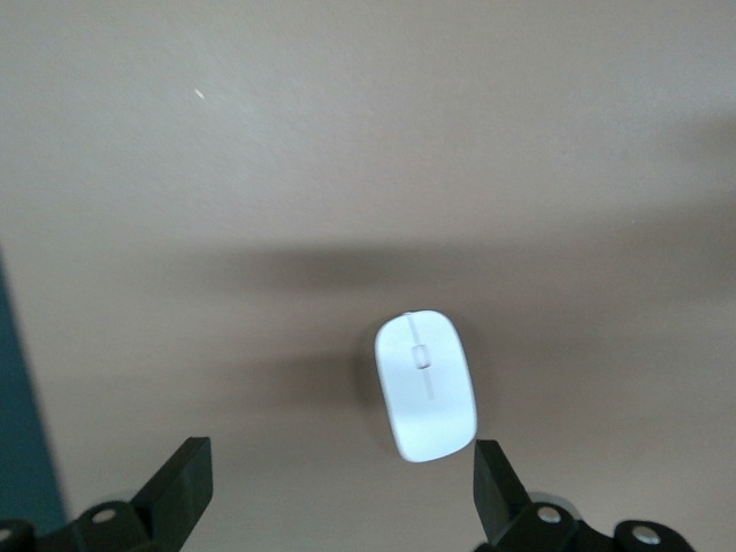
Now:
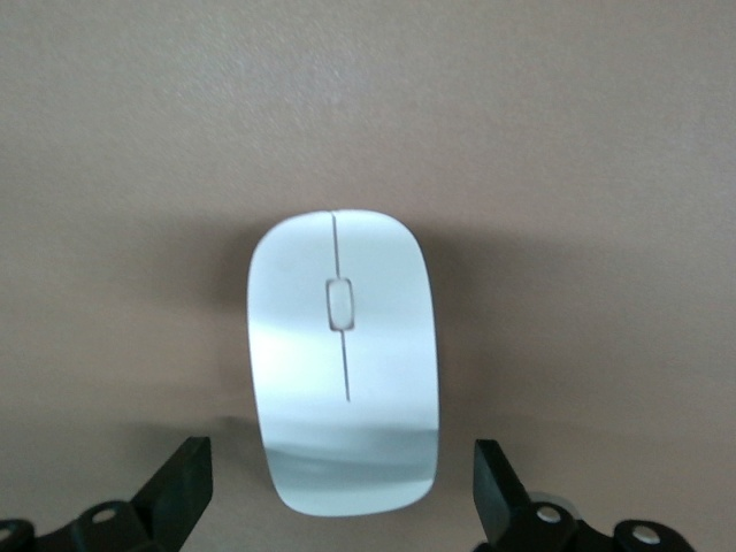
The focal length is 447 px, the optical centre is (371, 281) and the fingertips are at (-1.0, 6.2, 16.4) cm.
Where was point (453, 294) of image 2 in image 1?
[471, 342]
